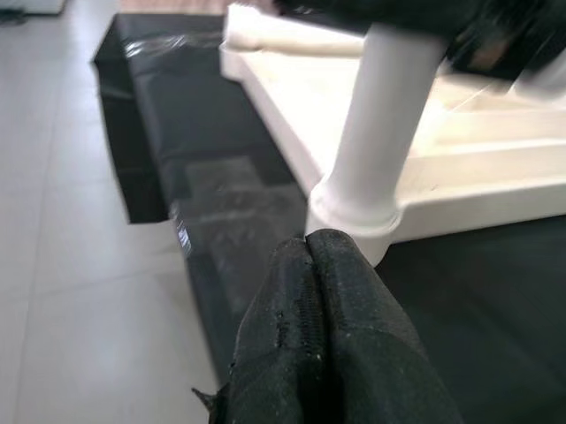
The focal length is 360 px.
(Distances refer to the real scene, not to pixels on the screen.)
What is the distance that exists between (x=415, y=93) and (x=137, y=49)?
0.429 meters

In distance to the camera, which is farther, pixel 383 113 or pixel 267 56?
pixel 267 56

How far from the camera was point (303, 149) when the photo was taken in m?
0.252

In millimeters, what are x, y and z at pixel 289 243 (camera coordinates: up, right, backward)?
(-7, 0, -91)

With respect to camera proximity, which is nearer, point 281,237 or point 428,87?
point 428,87

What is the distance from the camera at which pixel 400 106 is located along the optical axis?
0.493ft

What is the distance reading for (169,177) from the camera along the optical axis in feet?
0.836

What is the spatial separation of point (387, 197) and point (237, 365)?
138 mm

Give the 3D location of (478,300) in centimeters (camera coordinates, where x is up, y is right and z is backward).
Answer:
(-4.8, 10.5, -19.8)

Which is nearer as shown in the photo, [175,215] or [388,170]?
[388,170]

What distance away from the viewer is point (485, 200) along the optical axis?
0.221m

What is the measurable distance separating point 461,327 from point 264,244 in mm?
115

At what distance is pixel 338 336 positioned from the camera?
0.198ft

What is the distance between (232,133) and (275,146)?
4.2cm

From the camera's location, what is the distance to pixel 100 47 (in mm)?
615

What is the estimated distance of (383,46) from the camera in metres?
0.139

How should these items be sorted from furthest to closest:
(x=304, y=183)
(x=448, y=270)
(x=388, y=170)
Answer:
(x=304, y=183)
(x=448, y=270)
(x=388, y=170)

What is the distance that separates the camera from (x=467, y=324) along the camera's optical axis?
18.5 centimetres

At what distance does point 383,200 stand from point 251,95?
222mm

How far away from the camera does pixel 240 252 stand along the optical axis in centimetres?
20.5

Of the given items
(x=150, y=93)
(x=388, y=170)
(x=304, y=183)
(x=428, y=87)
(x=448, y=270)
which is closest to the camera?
(x=428, y=87)

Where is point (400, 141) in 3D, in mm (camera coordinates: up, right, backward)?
(34, 51, -162)

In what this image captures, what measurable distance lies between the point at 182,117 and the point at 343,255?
287mm
